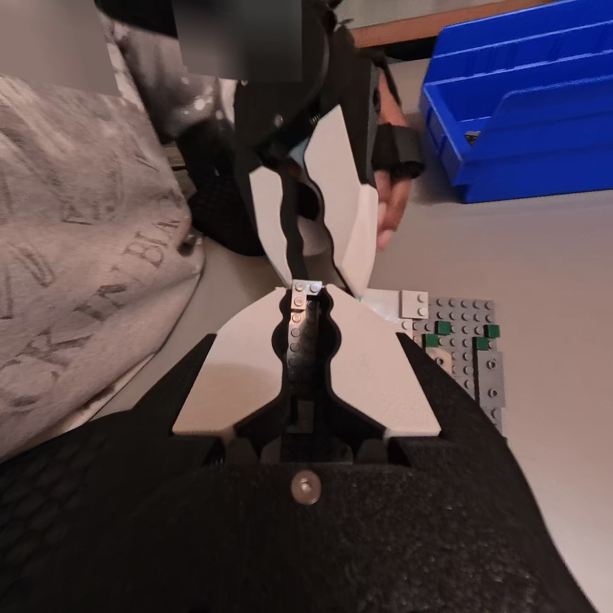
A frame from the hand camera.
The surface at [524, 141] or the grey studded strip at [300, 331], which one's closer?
The grey studded strip at [300, 331].
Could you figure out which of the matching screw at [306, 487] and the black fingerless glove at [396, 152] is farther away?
The black fingerless glove.
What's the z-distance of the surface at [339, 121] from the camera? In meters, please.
0.124 m.
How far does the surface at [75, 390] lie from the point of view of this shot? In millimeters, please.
180 mm.
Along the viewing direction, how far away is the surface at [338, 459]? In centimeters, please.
12.7 cm.
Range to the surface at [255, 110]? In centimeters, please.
15.1 cm.
